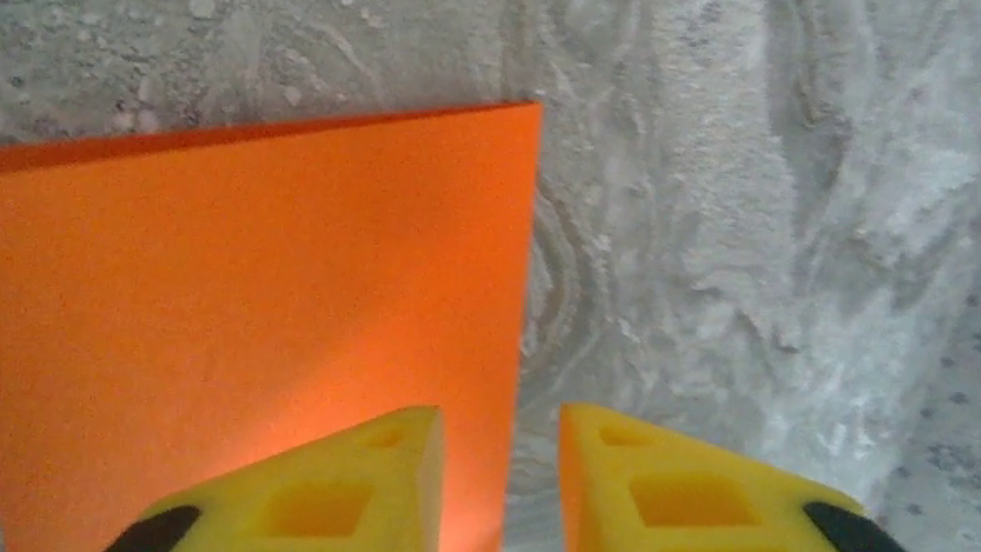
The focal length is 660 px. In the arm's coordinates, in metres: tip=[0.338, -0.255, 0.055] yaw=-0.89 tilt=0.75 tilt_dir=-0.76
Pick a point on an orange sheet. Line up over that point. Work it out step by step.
Orange sheet: pixel (197, 302)
Where the gripper would land: (366, 341)
Offset right in the picture ≈ -0.028 m
Offset up in the picture ≈ 0.020 m
Picture right, in the arm's axes = (cos(yaw), sin(yaw)) = (cos(-0.89), sin(-0.89)) = (0.629, -0.777)
Picture up, in the arm's axes = (-sin(yaw), cos(yaw)) = (0.777, 0.629)
Move = offset right · picture right + offset up · picture up = -0.028 · (0.629, -0.777) + 0.020 · (0.777, 0.629) = (-0.002, 0.034) m
Goal = tip + move = (0.338, -0.255) + (-0.002, 0.034) = (0.336, -0.221) m
Distance to move = √((-0.002)² + 0.034²) = 0.034 m
Already lined up (within 0.02 m)? 0.034 ≥ 0.02, so no
